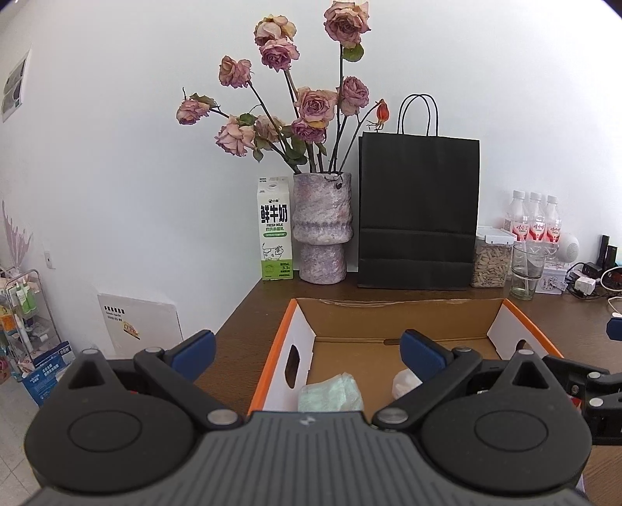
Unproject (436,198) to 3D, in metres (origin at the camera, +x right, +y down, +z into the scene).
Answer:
(0.264, -0.127, 0.551)

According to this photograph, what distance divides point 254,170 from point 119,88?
1.954ft

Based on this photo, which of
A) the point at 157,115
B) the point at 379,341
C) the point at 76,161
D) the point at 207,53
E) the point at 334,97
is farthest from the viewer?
the point at 76,161

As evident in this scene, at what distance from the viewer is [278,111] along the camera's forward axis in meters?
0.650

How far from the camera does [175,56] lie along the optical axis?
2.076 feet

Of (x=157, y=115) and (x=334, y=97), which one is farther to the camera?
(x=157, y=115)

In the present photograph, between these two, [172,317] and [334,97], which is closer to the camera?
[334,97]

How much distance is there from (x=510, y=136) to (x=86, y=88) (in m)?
1.390

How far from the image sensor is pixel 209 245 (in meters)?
0.794

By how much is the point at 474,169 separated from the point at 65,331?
1.838 metres

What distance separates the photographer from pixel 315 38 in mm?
574

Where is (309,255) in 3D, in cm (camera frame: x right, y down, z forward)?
(0.2, -1.0, 64.4)

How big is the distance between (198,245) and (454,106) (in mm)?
784

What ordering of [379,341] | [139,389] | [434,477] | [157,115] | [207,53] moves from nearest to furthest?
1. [434,477]
2. [139,389]
3. [379,341]
4. [207,53]
5. [157,115]

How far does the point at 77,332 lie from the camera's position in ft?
3.550

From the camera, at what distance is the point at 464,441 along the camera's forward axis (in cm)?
4.6

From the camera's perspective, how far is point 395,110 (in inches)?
23.71

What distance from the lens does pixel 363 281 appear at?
626mm

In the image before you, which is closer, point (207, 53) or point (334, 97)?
point (334, 97)

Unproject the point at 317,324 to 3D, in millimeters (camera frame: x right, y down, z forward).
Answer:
(13, 95, 423)

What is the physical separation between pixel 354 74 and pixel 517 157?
0.464 meters

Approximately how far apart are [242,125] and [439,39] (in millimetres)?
544

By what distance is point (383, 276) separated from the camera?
2.015 ft
